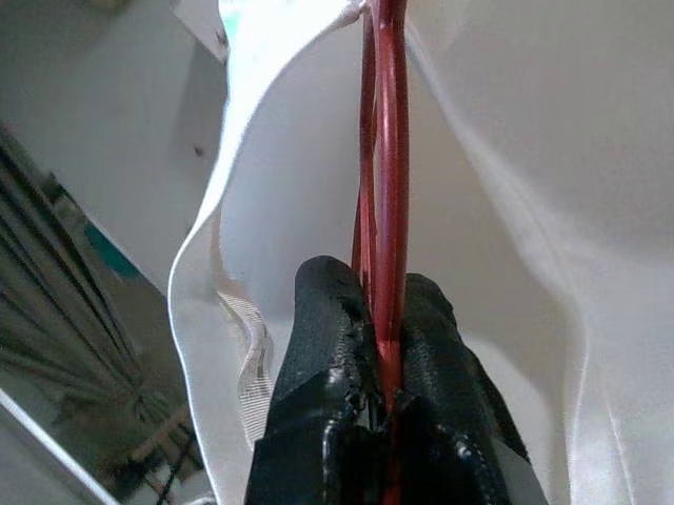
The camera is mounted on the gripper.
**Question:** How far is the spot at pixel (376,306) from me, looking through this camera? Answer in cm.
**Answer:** 6.8 cm

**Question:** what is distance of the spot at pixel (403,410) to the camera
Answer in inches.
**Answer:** 2.4 in

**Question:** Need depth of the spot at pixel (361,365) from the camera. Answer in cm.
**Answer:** 6.0 cm

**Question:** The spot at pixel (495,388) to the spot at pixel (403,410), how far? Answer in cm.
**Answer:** 1.5 cm

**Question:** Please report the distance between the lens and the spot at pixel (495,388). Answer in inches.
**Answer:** 2.6 in

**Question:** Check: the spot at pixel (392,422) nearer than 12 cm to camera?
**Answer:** yep

